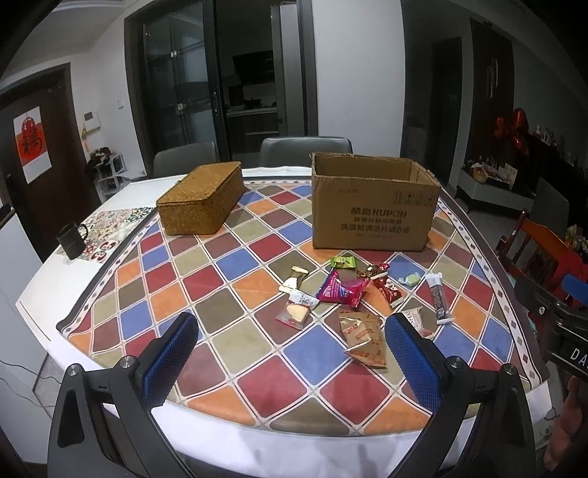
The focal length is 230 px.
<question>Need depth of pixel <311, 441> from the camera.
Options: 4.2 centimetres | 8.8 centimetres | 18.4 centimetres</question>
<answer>18.4 centimetres</answer>
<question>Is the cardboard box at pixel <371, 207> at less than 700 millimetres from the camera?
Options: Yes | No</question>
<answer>Yes</answer>
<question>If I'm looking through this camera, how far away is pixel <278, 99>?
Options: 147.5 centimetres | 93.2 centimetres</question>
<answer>147.5 centimetres</answer>
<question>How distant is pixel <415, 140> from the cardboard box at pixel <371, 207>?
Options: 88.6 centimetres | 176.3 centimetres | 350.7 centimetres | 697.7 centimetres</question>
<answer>350.7 centimetres</answer>
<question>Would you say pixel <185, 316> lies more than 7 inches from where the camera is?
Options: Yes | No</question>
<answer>No</answer>
